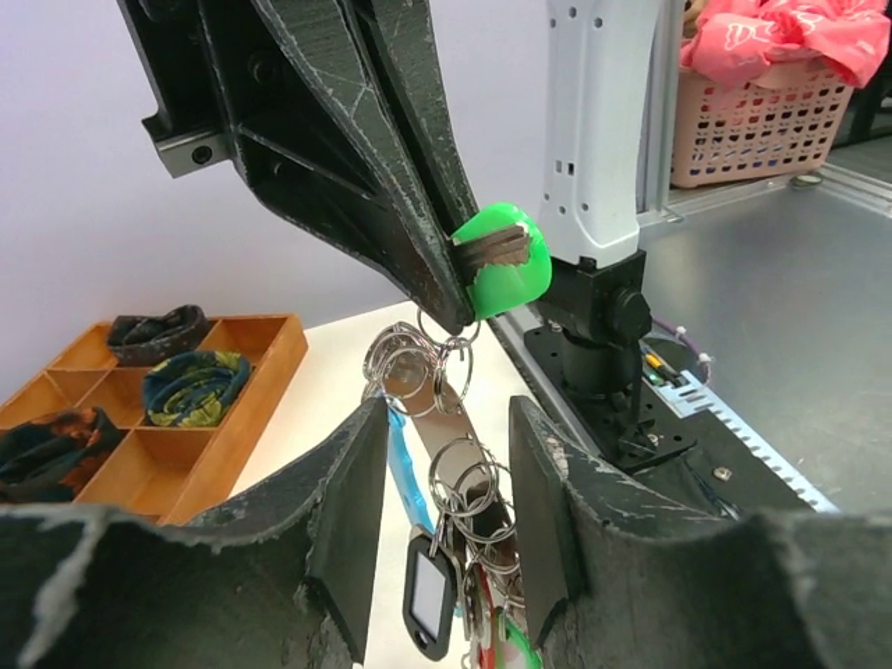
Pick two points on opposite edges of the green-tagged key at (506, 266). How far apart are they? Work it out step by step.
Real span: about 2.2 cm
Edge pixels: (486, 206), (519, 304)
Span in the image = sqrt((519 - 486)^2 + (304 - 206)^2) = 103 px
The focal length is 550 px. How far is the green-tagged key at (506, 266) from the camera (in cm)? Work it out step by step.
Depth = focal length * real span / span in the image = 550 * 2.2 / 103 = 11.7 cm
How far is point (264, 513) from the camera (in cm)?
7.2
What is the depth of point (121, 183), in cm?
56.8
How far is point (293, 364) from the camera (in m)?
0.58
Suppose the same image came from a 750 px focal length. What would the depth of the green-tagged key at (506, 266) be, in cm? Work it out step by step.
Depth = focal length * real span / span in the image = 750 * 2.2 / 103 = 16.0 cm
